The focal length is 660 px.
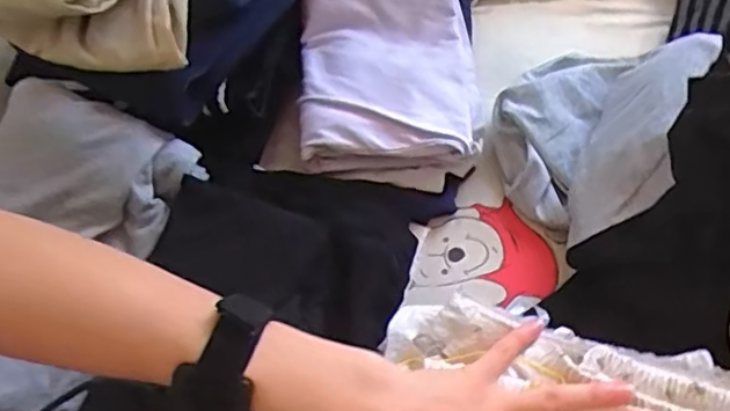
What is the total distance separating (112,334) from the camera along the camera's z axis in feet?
1.00

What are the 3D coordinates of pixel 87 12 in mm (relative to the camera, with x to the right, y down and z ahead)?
(-172, -121, 456)

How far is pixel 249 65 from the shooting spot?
549mm

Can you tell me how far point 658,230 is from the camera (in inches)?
17.53

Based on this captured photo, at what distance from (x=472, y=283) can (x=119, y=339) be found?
0.956 ft

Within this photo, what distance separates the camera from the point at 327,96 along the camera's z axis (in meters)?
0.54

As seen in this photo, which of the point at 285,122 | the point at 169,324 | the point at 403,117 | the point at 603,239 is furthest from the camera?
the point at 285,122

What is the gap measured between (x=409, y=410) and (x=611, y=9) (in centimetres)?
47.6

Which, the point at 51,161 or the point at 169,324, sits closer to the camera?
the point at 169,324

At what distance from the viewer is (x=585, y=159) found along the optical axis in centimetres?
50.1

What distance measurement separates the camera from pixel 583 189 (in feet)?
1.61

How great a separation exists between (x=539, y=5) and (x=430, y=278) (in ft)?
1.00

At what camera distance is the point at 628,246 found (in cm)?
46.6

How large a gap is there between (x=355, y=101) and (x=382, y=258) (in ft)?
0.44

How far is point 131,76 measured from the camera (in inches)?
19.46

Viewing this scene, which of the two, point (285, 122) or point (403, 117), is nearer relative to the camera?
point (403, 117)

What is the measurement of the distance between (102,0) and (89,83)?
0.08 meters

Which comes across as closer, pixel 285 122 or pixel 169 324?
pixel 169 324

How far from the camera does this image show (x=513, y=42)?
631 mm

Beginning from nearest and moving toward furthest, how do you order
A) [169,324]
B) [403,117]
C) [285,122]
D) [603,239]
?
[169,324], [603,239], [403,117], [285,122]

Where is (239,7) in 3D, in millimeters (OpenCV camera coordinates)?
(-93, -151, 536)

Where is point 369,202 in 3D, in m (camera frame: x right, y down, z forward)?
(0.005, -0.002, 0.536)

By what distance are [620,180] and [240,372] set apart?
306 millimetres
